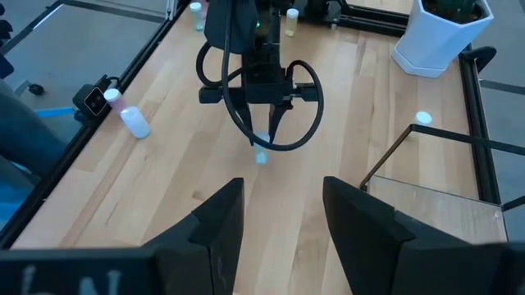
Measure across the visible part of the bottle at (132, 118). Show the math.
Actual size ≈ 6.6 cm
Edge pixels: (125, 107), (145, 137)
Apparent size = sqrt((145 - 125)^2 + (137 - 107)^2) = 36 px
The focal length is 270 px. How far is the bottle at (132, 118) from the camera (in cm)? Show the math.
Distance = focal length * actual size / apparent size = 270 * 6.6 / 36 = 49.5 cm
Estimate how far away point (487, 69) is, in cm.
183.3
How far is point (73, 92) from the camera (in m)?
1.646
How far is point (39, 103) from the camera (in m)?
1.593
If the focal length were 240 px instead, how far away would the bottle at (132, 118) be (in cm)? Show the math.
Distance = focal length * actual size / apparent size = 240 * 6.6 / 36 = 44.0 cm
